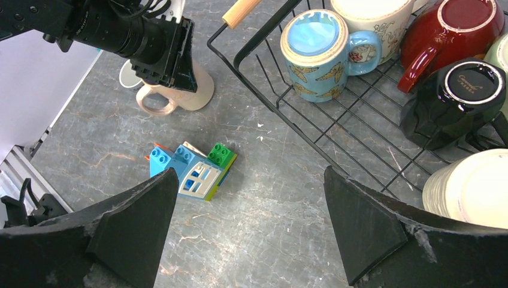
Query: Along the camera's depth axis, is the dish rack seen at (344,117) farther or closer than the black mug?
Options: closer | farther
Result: farther
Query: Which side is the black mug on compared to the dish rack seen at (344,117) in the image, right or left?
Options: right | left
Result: right
